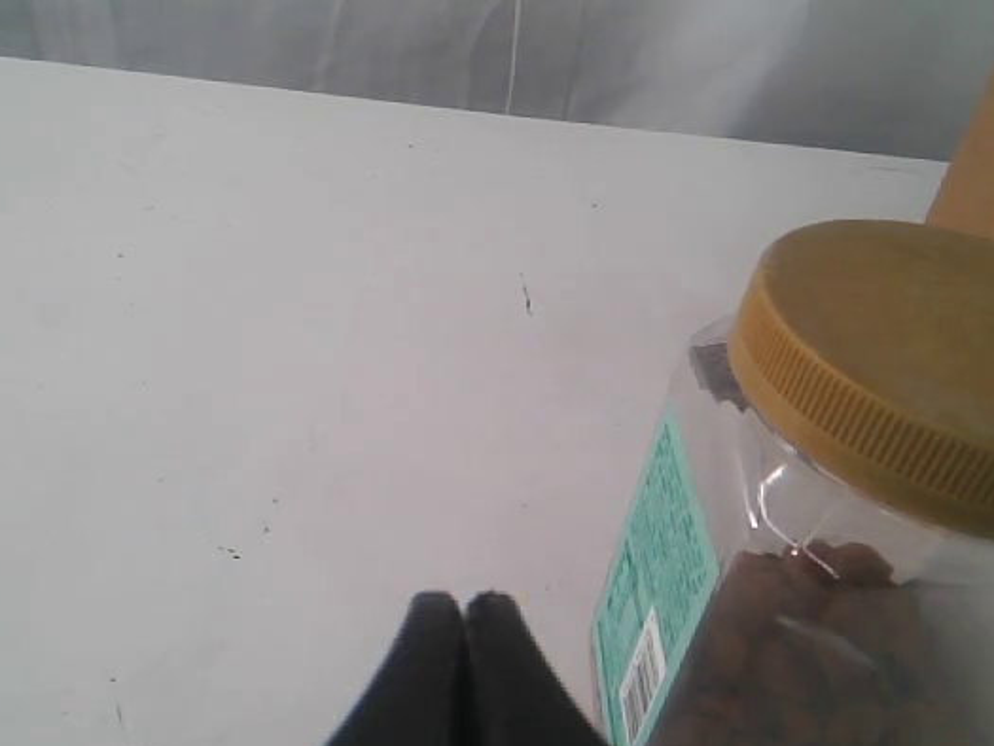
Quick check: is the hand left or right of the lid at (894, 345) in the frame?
left

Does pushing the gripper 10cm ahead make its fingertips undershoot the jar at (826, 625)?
no

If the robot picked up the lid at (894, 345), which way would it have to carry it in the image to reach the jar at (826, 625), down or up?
down

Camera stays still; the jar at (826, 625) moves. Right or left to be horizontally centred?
left

